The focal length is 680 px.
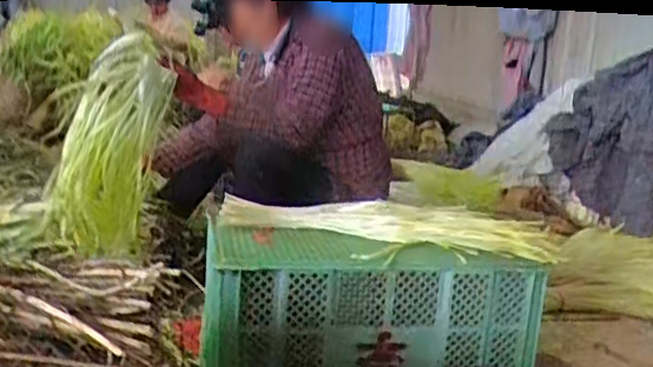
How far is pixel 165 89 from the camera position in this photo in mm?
1470

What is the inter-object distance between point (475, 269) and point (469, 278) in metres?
0.019

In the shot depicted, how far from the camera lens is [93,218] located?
5.338ft

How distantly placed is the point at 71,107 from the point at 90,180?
181 mm

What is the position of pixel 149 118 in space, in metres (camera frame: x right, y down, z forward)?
(-0.382, -0.141, 1.469)

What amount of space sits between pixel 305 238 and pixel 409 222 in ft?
0.766

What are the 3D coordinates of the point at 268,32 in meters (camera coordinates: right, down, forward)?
(-0.166, -0.430, 1.934)

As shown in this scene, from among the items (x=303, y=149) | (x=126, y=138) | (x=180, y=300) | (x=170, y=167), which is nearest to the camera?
(x=126, y=138)

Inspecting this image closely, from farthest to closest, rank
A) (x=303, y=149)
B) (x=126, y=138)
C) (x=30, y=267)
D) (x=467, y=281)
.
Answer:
(x=303, y=149)
(x=126, y=138)
(x=467, y=281)
(x=30, y=267)

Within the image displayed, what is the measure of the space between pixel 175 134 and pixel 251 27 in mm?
453

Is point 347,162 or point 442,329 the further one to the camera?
point 347,162

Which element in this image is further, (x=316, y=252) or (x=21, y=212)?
(x=21, y=212)

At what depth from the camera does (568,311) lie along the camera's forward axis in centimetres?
192.8

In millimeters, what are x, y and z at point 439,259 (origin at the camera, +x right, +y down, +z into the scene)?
(215, 146, 1304)

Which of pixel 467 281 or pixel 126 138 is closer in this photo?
pixel 467 281

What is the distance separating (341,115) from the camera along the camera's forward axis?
1832mm

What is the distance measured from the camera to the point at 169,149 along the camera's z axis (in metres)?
2.329

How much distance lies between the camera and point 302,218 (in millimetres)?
1526

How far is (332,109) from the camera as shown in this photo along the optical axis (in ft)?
6.003

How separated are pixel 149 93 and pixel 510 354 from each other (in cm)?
91.7

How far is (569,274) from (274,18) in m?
1.098

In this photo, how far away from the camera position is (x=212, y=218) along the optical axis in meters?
1.531

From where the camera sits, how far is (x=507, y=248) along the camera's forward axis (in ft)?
4.655
